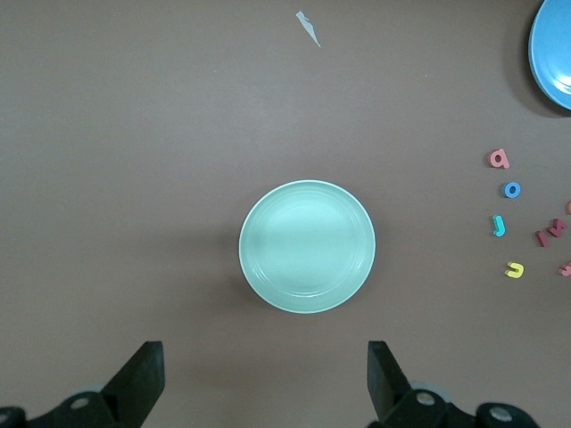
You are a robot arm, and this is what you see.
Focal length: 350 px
**Question:** How far is the spot at [487, 323] to the spot at [439, 198], in meters? Answer in a sentence.
**Answer:** The distance from the spot at [487, 323] to the spot at [439, 198] is 0.230m.

**Question:** How far into the scene is the spot at [487, 323], counting from the camera, in meters? Answer in a sentence.
**Answer:** The depth of the spot at [487, 323] is 0.567m.

**Question:** what is distance of the spot at [500, 316] to the camera
[meters] Answer in a sentence.
**Answer:** The spot at [500, 316] sits 0.567m from the camera.

**Question:** How far is the spot at [95, 306] from the spot at [253, 199], in meters? Answer in a sentence.
**Answer:** Taking depth into account, the spot at [95, 306] and the spot at [253, 199] are 0.286m apart.

**Question:** Quick one: depth of the spot at [253, 199], in meters? Answer in a sentence.
**Answer:** Looking through the camera, the spot at [253, 199] is about 0.507m away.

**Question:** Estimate depth: the spot at [439, 198]. [meters] Answer in a sentence.
**Answer:** The spot at [439, 198] sits 0.528m from the camera.

